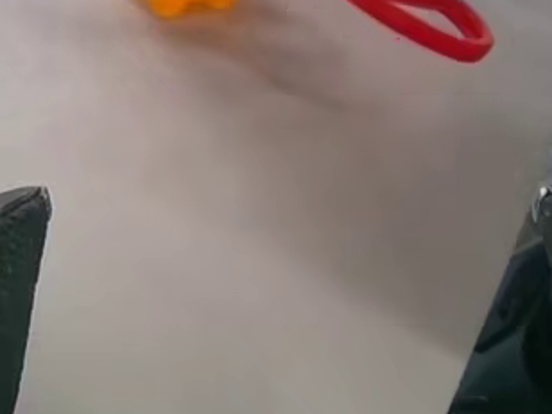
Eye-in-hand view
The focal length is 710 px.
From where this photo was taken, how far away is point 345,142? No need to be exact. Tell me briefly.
28 centimetres from the camera.
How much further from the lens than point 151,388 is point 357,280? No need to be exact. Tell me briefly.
Around 3 centimetres deeper.
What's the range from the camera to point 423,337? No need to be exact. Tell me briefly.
Depth: 25 centimetres.
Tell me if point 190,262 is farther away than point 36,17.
No
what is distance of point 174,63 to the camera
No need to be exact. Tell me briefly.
Depth: 29 centimetres.
